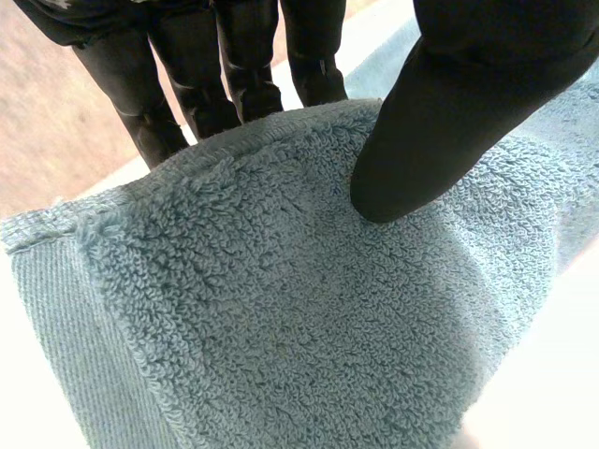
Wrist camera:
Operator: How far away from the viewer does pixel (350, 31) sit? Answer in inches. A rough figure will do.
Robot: Around 25 inches.
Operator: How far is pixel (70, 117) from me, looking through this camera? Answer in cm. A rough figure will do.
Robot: About 58 centimeters from the camera.
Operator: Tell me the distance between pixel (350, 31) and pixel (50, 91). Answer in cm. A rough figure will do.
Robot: I'd say 50 centimeters.
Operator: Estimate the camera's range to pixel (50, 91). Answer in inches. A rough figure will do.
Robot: I'd say 22 inches.
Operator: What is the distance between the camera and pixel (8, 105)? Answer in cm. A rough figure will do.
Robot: It's about 54 centimeters away.
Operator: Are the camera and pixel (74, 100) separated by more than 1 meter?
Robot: Nope.
